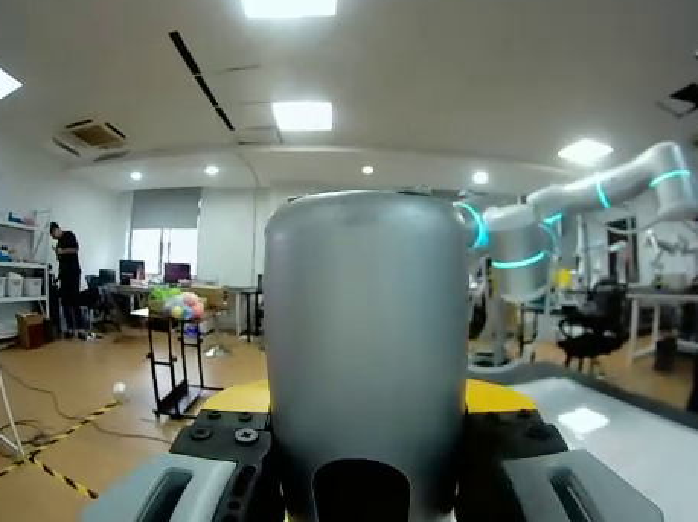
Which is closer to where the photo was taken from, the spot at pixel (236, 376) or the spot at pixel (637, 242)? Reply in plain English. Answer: I'd say the spot at pixel (236, 376).
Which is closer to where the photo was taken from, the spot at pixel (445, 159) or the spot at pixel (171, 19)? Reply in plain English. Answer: I'd say the spot at pixel (171, 19).
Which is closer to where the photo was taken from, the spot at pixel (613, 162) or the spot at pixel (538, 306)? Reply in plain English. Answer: I'd say the spot at pixel (538, 306).
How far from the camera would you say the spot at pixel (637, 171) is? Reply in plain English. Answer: The spot at pixel (637, 171) sits about 1.6 ft away.
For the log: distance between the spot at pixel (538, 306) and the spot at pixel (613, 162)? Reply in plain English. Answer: My estimate is 11.0 ft.
